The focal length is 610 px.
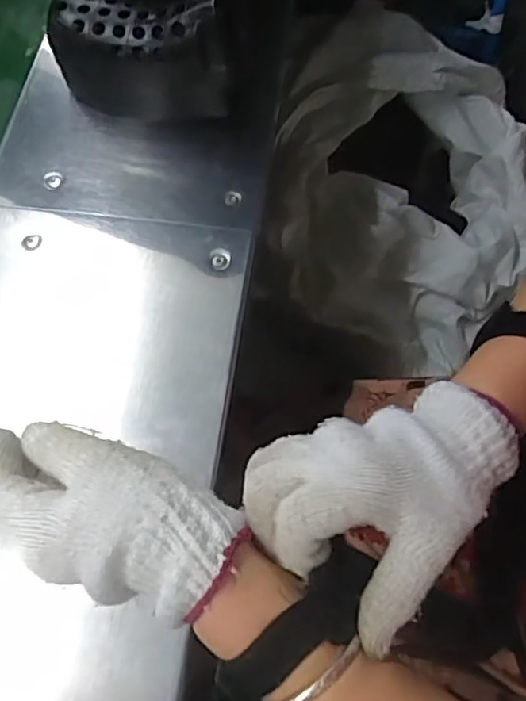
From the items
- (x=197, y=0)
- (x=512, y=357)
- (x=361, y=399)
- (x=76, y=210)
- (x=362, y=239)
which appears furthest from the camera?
(x=362, y=239)

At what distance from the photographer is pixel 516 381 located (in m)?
0.345

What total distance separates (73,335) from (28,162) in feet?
0.563

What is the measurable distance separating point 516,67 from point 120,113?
3.513 feet

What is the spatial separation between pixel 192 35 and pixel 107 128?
0.129 m

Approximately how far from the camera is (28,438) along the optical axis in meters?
0.330

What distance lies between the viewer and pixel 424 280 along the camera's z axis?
0.846 m

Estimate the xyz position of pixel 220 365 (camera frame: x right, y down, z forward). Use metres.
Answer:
(-0.032, 0.011, 0.460)

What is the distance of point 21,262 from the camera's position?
499 millimetres

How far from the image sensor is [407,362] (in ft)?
2.699

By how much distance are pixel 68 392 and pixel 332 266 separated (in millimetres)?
423

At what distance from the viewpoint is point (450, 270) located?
32.86 inches

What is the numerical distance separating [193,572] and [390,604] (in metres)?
0.094

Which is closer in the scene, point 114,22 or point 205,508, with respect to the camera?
point 205,508

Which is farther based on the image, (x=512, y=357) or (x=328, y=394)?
(x=328, y=394)

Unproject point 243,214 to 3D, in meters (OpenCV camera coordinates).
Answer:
(-0.017, -0.122, 0.536)

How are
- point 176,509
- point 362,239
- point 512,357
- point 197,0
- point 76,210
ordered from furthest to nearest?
point 362,239 > point 76,210 > point 197,0 > point 512,357 > point 176,509

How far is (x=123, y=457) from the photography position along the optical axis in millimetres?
302

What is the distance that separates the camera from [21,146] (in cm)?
54.1

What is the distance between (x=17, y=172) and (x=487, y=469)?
1.462ft

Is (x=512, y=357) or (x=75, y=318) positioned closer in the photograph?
(x=512, y=357)

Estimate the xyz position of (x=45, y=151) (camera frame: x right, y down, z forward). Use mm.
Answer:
(-190, -176, 536)

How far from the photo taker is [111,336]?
1.545ft
